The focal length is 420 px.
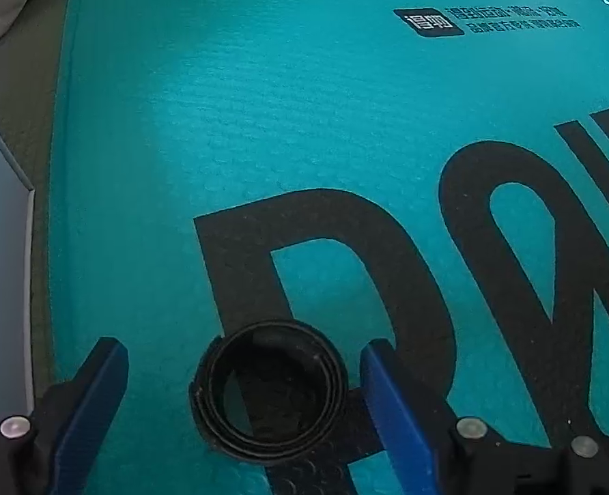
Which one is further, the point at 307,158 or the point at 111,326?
the point at 307,158

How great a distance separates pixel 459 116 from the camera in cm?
20.3

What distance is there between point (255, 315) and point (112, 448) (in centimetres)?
6.9

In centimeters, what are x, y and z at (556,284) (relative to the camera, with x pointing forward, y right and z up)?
(15.8, 11.0, -1.7)

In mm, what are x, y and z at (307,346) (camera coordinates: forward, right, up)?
(113, 1, -27)

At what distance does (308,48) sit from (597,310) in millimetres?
206

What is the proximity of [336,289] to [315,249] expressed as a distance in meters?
0.018

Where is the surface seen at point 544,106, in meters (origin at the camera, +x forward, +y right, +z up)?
(0.214, 0.148, 0.081)

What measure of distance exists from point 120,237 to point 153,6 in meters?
0.196

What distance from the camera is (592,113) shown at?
21.6cm

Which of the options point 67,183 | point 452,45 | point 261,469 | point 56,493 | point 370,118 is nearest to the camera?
point 56,493

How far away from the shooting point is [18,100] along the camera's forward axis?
0.677ft

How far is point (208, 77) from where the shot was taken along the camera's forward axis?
0.689ft

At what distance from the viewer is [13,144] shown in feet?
0.613

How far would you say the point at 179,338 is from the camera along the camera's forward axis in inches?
5.53

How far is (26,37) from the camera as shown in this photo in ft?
0.809

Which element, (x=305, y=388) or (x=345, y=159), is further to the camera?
(x=345, y=159)

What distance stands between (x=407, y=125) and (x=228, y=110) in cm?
8.9

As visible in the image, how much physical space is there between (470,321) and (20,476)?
14.7 cm

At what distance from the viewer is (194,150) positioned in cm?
18.3

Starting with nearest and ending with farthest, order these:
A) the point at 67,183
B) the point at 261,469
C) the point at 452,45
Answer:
the point at 261,469, the point at 67,183, the point at 452,45

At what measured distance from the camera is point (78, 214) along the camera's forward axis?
0.164m

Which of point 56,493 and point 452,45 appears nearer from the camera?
point 56,493
